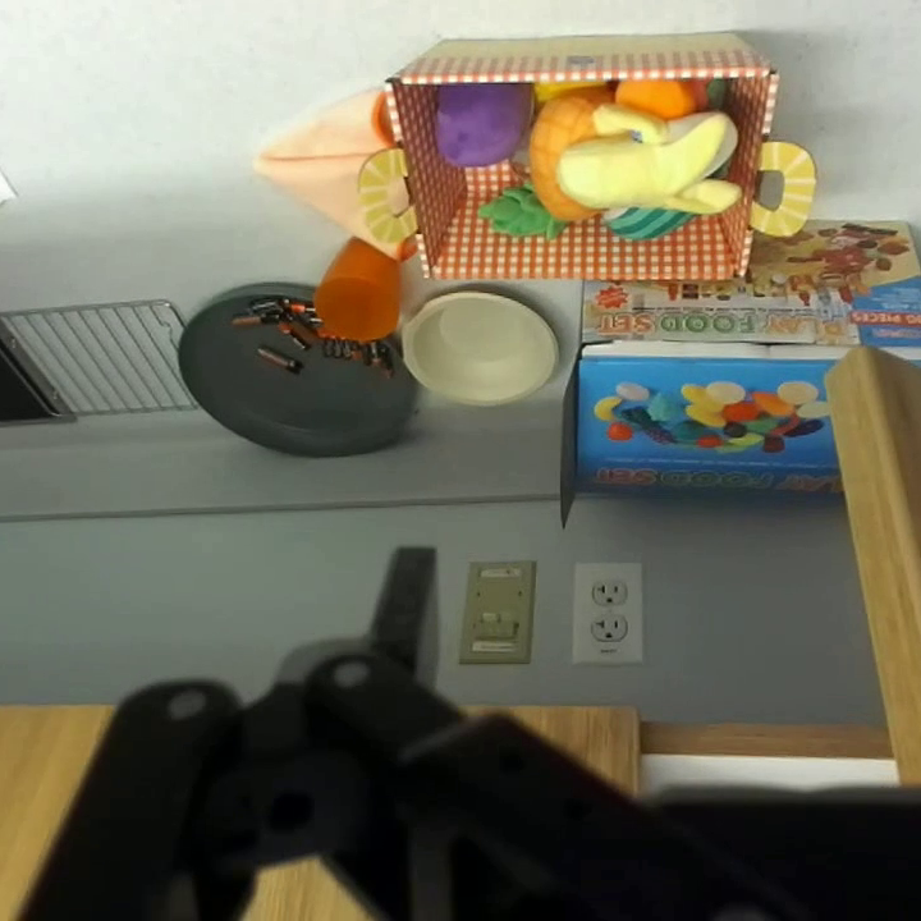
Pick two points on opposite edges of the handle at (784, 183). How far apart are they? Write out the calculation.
Real span ≈ 7.1 cm
Endpoints: (776, 235), (792, 143)
Span in the image = √((792 - 776)² + (235 - 143)²) = 93 px
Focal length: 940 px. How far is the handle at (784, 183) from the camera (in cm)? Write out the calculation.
Depth = focal length × real span / span in the image = 940 × 7.1 / 93 = 71.8 cm
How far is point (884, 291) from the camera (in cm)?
77.2
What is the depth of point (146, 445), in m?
1.173
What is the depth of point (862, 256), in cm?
79.8
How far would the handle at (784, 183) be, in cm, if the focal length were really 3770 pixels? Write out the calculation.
Depth = focal length × real span / span in the image = 3770 × 7.1 / 93 = 287.8 cm
